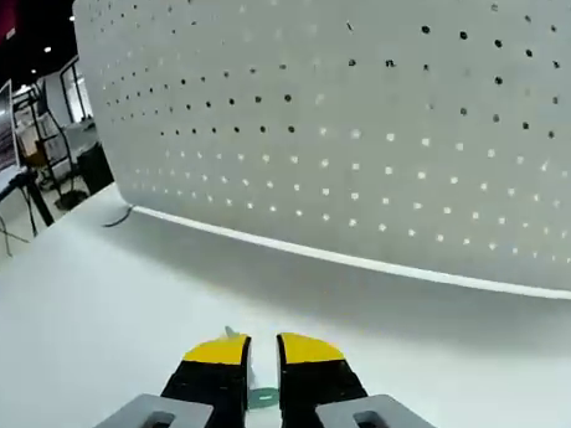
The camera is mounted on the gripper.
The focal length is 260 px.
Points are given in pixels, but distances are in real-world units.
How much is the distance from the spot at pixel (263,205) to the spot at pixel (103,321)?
About 20.2 centimetres.

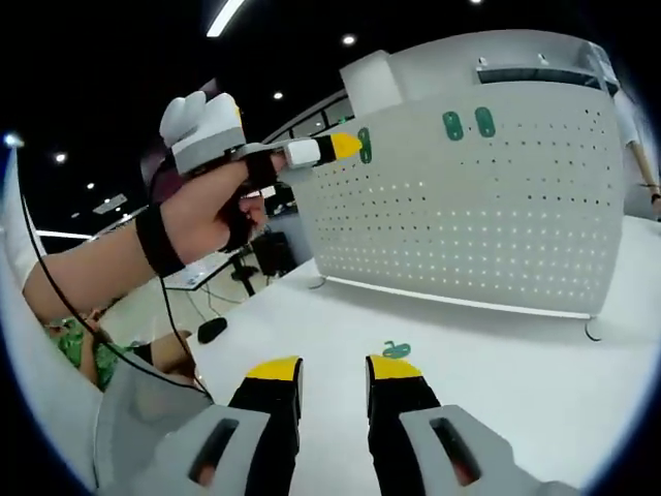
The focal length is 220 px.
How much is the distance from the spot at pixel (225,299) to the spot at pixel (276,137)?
About 392.5 centimetres.

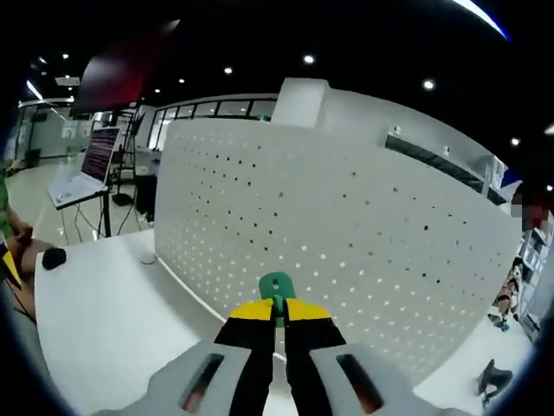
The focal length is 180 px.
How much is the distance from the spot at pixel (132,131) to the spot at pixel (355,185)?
About 302.9 centimetres.

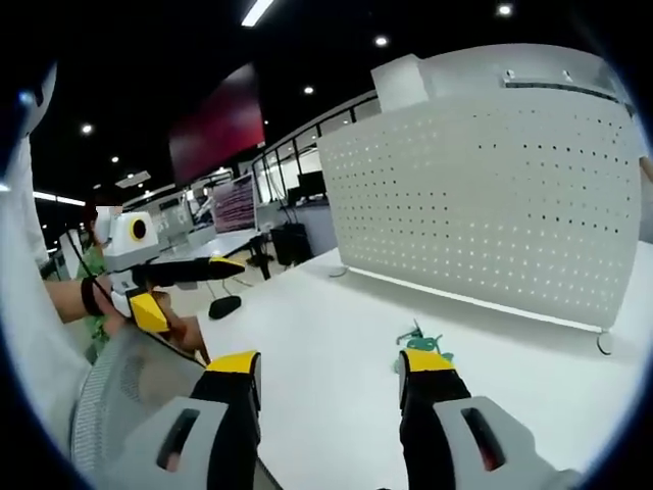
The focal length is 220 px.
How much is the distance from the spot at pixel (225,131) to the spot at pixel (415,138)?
About 64.0 centimetres.

